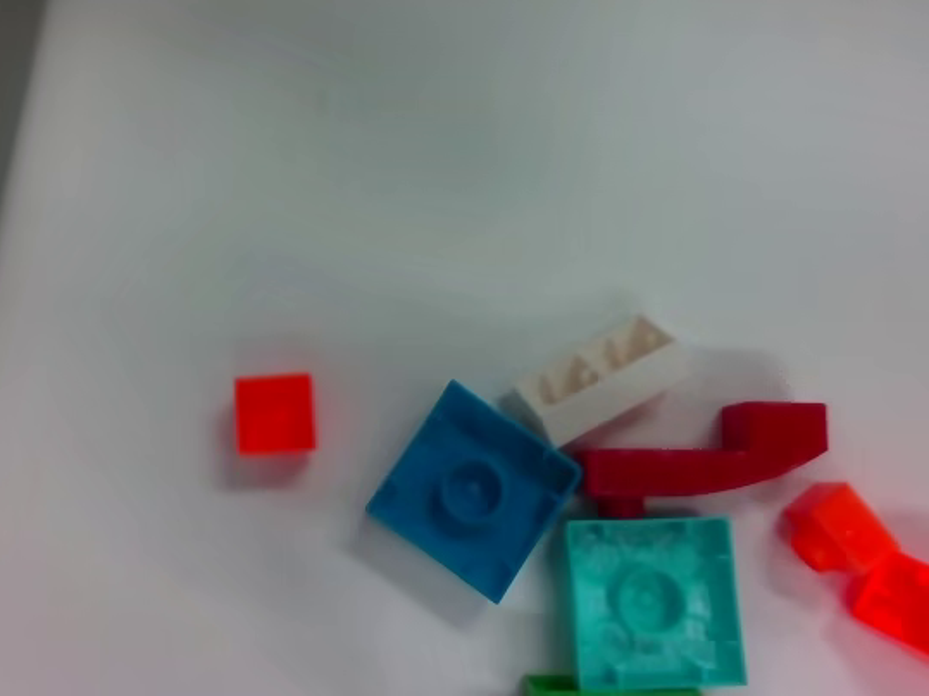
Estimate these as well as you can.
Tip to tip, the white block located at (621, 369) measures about 1.2 in.
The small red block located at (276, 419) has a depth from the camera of 8.3 in.
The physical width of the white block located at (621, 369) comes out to 0.7 in.
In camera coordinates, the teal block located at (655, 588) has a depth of 8.1 in.
